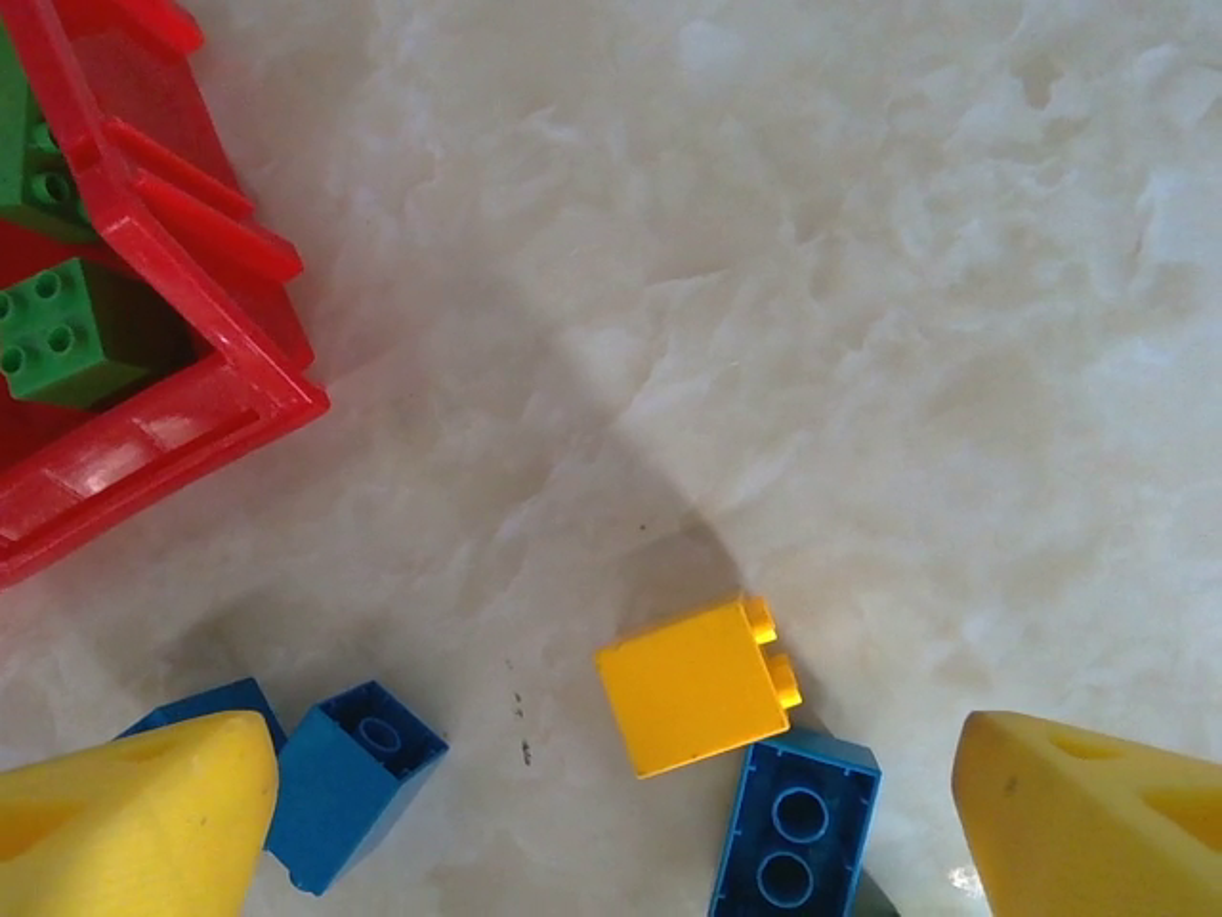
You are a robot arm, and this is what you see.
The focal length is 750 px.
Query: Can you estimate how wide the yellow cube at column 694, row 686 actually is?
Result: 0.044 m
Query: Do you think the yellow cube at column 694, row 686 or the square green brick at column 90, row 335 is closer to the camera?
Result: the yellow cube
